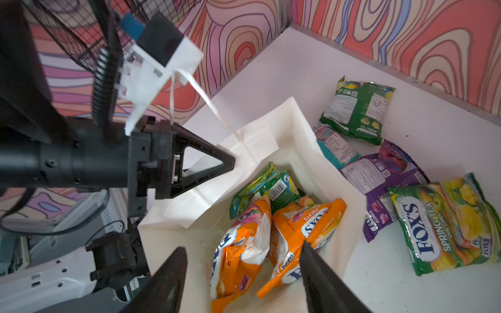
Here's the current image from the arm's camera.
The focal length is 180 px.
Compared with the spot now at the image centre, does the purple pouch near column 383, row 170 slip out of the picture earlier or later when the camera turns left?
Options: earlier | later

earlier

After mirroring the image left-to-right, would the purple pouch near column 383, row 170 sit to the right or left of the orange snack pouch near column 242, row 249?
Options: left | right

left

